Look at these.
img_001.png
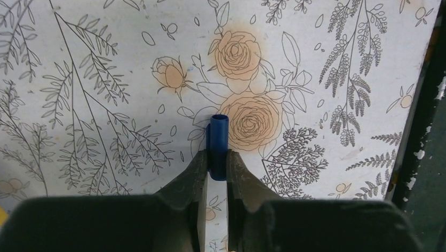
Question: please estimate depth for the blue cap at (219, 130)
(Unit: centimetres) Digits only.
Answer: 13.5

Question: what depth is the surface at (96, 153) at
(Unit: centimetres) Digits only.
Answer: 14.5

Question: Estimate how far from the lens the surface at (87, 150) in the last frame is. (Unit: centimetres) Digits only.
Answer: 14.4

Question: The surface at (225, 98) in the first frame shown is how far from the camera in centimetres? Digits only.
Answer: 13.8

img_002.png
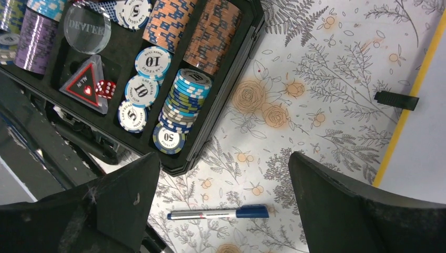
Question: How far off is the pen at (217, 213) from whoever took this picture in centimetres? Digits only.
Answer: 30.7

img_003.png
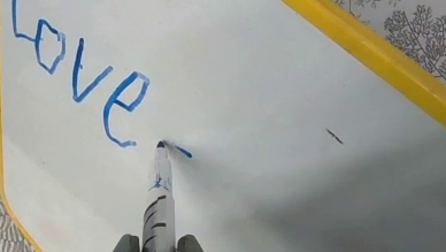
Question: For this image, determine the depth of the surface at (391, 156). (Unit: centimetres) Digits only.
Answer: 13.1

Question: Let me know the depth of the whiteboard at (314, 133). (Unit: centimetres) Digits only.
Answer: 14.4

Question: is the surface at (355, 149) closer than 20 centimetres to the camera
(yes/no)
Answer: Yes.

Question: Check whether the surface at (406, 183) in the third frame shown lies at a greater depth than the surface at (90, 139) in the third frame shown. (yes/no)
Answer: No.

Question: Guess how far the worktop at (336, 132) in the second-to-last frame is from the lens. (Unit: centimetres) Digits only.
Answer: 26.4

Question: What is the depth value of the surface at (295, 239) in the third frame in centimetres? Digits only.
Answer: 16.3

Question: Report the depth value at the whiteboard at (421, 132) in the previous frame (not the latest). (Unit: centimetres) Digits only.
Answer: 24.2

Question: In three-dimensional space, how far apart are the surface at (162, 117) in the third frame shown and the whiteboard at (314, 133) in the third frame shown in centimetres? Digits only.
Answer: 6.4

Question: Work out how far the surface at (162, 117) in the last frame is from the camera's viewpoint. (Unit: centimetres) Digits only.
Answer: 18.7

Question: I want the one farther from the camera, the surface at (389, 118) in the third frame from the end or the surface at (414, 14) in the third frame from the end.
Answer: surface at (389, 118) in the third frame from the end

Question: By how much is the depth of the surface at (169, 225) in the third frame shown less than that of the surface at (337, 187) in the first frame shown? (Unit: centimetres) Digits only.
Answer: 3.5

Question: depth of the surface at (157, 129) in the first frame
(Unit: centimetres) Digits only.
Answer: 14.2

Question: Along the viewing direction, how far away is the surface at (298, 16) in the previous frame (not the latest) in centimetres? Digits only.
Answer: 26.0

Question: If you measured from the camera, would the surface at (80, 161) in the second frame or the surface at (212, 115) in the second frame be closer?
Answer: surface at (212, 115) in the second frame

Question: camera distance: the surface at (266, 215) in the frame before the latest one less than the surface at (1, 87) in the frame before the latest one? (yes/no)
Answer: Yes.

